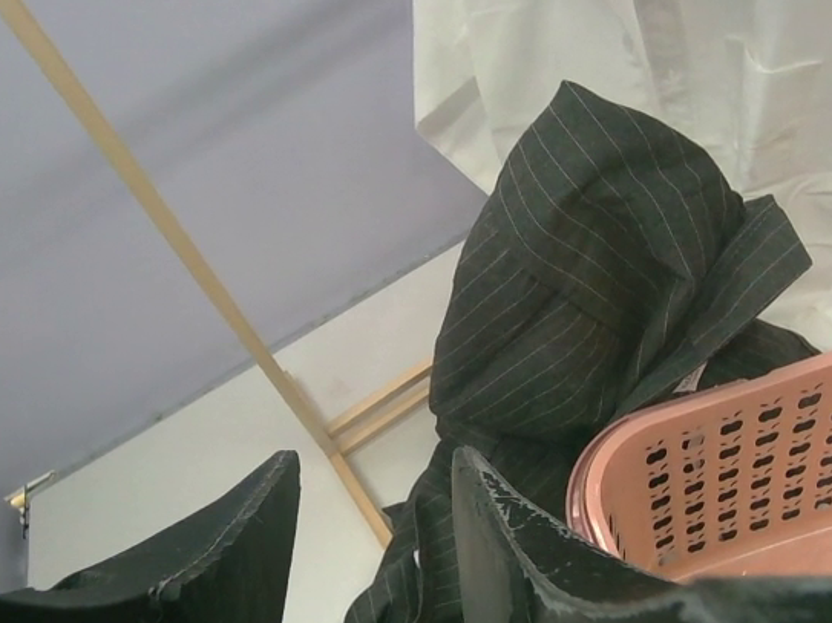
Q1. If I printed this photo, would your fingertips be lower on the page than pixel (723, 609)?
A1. No.

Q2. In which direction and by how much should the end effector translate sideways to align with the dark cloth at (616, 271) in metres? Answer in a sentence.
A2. Relative to the jaws, the side-to-side position of the dark cloth at (616, 271) is 0.114 metres right.

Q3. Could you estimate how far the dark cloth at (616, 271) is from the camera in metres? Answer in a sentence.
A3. The estimated depth of the dark cloth at (616, 271) from the camera is 0.299 metres.

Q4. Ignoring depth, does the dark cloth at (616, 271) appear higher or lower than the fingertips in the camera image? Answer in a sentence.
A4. The dark cloth at (616, 271) is higher in the camera image.

